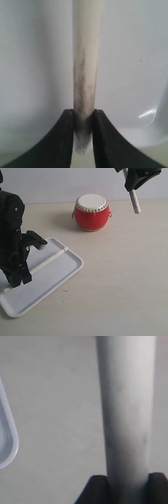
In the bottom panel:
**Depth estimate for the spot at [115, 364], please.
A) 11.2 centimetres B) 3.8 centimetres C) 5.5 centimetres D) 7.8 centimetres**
D)

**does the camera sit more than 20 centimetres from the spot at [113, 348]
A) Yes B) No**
B)

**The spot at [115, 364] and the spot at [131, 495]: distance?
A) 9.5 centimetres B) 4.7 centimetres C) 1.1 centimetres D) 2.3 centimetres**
B)

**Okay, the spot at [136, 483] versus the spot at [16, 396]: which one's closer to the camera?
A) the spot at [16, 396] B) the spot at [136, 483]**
B)

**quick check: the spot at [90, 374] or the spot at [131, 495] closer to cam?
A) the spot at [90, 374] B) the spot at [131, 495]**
B)

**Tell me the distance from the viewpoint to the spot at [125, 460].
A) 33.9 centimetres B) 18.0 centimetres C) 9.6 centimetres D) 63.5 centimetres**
C)

